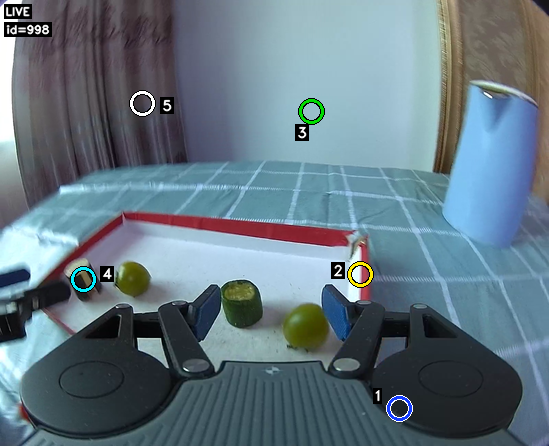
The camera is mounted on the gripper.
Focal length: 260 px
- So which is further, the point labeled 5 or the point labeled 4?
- The point labeled 5 is the more distant one.
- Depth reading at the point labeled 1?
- I'd estimate 3.9cm.
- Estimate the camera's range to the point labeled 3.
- Its depth is about 97.3cm.
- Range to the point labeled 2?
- It's about 21.7cm away.
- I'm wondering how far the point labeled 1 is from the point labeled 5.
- They're about 138.0cm apart.
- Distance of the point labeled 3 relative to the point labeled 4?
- ~99.7cm
